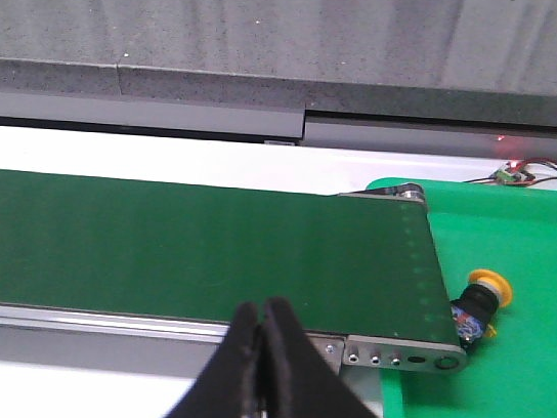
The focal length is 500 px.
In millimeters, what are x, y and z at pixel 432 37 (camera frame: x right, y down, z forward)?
(208, -232, 693)

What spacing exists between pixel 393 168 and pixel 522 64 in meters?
0.208

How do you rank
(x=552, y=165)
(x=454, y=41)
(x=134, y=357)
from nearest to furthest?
(x=134, y=357) < (x=552, y=165) < (x=454, y=41)

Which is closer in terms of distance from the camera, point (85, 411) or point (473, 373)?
point (85, 411)

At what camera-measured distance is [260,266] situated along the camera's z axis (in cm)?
39.2

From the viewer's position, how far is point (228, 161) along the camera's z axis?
2.006ft

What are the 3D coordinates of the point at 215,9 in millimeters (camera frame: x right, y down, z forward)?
(-92, -291, 732)

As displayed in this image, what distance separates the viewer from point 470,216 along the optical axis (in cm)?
55.2

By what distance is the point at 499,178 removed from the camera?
0.602m

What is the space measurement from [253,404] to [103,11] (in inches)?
29.02

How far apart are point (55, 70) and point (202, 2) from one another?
26.7 centimetres

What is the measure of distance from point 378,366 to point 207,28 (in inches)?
19.96

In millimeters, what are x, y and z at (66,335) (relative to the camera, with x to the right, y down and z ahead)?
(-177, 105, 418)

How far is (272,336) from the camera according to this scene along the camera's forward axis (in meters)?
0.094

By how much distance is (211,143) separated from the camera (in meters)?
0.638

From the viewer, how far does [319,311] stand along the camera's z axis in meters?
0.363

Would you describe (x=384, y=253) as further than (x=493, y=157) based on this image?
No

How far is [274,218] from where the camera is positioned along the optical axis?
43.4 cm

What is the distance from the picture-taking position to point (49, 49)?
60.0 centimetres

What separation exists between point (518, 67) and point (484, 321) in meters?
0.367

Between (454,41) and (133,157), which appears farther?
(454,41)

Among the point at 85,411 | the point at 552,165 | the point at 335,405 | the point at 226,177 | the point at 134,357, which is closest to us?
the point at 335,405

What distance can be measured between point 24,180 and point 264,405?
1.405 feet
